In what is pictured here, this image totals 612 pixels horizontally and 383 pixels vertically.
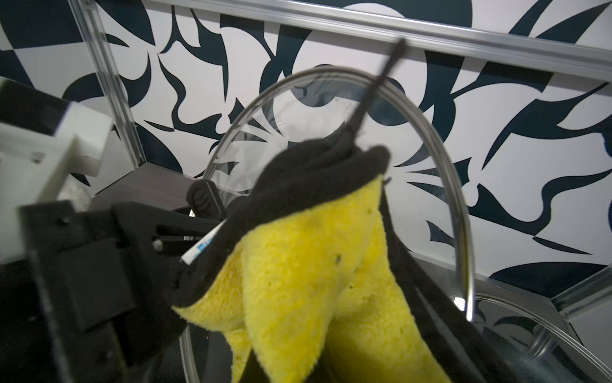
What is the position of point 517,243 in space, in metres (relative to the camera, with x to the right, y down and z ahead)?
(0.446, 0.103, 0.484)

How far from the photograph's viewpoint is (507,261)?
0.51m

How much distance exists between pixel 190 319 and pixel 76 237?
0.193 feet

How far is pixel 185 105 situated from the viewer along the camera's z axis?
51.6 centimetres

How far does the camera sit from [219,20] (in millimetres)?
400

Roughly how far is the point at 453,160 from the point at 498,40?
0.619ft

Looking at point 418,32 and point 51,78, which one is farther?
point 51,78

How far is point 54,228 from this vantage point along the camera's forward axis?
0.07 m

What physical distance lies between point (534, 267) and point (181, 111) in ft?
2.90

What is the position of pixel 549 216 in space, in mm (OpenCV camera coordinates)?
(464, 46, 443)

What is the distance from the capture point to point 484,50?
31.9 cm

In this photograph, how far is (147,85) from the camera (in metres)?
0.51

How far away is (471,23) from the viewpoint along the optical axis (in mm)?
329

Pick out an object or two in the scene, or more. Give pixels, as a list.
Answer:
- cloth (313, 284)

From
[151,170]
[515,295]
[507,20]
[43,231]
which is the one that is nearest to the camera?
[43,231]

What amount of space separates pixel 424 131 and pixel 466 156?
1.210 feet

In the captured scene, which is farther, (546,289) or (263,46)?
(546,289)

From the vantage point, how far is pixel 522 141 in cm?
39.2
